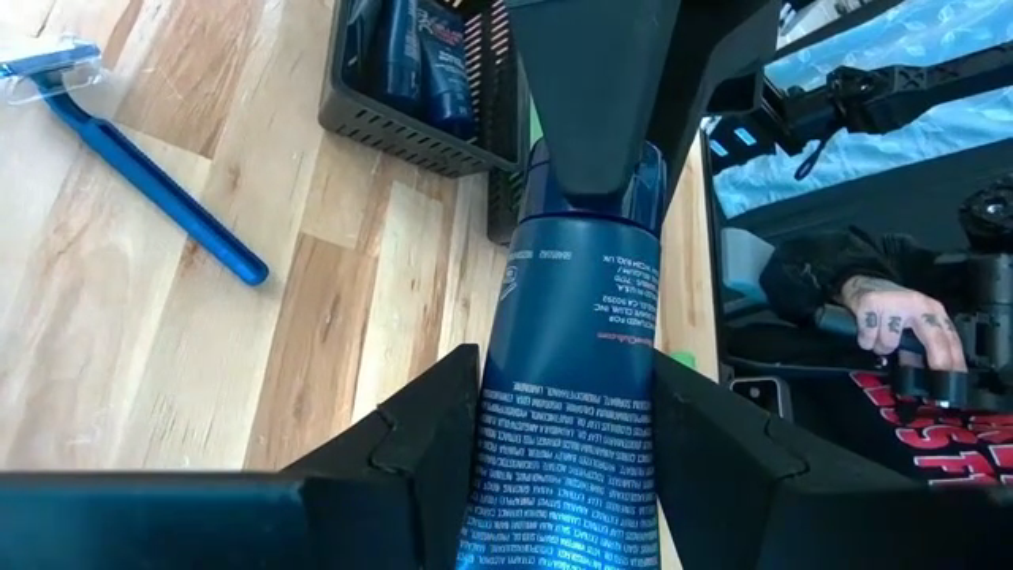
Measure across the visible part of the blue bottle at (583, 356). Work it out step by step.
Real size ≈ 3.0 cm
Edge pixels: (488, 355), (651, 357)
Size in pixels = √((651 - 488)² + (357 - 355)²) = 163 px
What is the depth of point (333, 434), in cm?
23.9
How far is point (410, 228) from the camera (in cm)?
29.6
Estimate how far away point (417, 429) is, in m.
0.07
